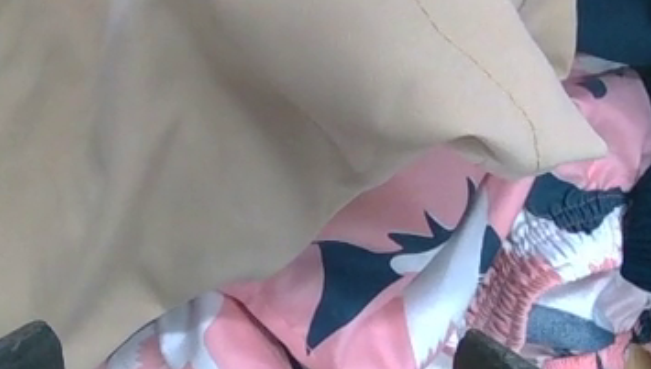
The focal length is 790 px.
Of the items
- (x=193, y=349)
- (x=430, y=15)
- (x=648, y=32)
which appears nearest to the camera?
(x=430, y=15)

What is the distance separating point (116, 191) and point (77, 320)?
0.144 feet

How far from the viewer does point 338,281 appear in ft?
0.889

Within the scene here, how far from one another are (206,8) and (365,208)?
0.333 ft

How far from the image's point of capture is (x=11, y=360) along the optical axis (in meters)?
0.118

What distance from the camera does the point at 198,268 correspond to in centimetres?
22.6

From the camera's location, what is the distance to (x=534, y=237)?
0.967 ft

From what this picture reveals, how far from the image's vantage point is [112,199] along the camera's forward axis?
0.207 metres

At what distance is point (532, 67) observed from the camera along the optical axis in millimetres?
180

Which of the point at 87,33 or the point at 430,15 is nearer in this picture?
the point at 430,15

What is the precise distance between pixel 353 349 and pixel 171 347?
0.065 m

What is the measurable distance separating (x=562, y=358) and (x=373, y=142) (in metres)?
0.193

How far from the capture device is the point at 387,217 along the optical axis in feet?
0.876

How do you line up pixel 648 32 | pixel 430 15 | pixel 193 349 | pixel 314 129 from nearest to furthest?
1. pixel 430 15
2. pixel 314 129
3. pixel 193 349
4. pixel 648 32

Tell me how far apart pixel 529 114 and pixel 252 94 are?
0.065m

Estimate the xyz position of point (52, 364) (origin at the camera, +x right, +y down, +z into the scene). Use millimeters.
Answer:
(-49, 32, 137)

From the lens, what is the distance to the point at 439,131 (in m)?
0.164

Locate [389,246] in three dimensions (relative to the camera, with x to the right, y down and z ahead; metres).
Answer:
(0.022, 0.022, 0.273)

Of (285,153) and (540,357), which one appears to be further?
(540,357)

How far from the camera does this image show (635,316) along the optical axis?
1.113 feet

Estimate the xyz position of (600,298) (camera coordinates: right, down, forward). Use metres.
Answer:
(0.109, 0.045, 0.316)

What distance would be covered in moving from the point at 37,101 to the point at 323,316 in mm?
119

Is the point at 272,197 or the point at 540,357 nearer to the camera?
the point at 272,197
